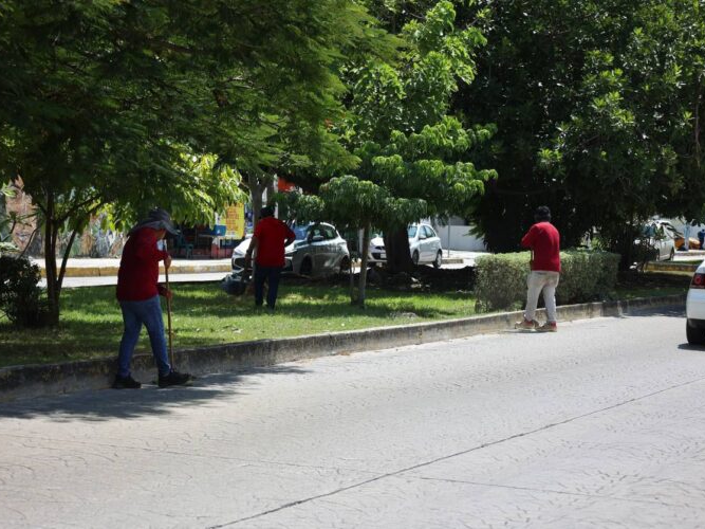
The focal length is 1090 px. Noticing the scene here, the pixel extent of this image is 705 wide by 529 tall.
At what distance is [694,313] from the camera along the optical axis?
15.4 m

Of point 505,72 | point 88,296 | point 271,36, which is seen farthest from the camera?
point 505,72

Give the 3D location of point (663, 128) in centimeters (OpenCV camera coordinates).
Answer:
(691, -302, 2420)

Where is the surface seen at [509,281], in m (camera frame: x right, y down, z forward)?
(2.78, 0.31, 19.21)

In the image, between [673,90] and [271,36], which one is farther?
[673,90]

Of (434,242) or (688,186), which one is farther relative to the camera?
(434,242)

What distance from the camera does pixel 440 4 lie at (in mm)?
18559

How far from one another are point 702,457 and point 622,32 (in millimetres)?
18144

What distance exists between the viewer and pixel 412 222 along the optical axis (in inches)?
735

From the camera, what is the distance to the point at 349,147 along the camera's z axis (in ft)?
62.7

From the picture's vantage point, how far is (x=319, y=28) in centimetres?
1169

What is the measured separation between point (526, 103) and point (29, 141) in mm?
13991

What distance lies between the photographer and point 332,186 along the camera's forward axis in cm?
1815

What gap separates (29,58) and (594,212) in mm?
19090

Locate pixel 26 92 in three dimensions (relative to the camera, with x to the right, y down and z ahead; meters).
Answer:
(-3.39, -1.79, 11.28)

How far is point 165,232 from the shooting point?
11.2 meters

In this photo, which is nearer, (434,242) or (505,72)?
(505,72)

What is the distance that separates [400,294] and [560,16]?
7.24 meters

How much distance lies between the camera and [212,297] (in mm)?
21573

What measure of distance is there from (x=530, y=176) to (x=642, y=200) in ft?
9.35

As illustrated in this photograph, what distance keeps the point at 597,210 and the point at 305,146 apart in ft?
51.7

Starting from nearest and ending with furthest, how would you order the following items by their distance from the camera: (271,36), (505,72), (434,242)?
(271,36), (505,72), (434,242)

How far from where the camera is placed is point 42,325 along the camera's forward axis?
15.1 meters
